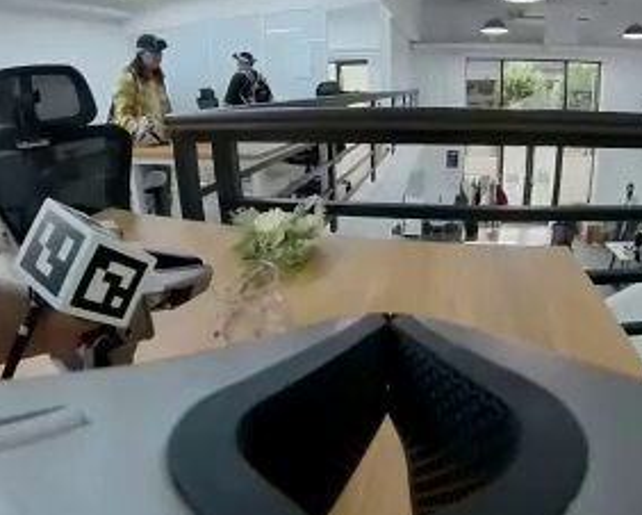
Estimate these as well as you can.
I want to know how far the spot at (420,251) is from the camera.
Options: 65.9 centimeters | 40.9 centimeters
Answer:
65.9 centimeters
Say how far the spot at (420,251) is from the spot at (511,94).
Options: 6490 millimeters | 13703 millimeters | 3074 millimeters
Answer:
6490 millimeters
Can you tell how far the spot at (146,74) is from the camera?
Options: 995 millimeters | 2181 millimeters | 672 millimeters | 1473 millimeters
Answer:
2181 millimeters
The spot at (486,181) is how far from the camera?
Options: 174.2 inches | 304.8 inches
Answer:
304.8 inches
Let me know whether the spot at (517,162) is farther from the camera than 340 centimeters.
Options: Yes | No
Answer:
Yes
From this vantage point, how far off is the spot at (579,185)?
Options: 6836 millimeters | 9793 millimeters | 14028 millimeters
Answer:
6836 millimeters
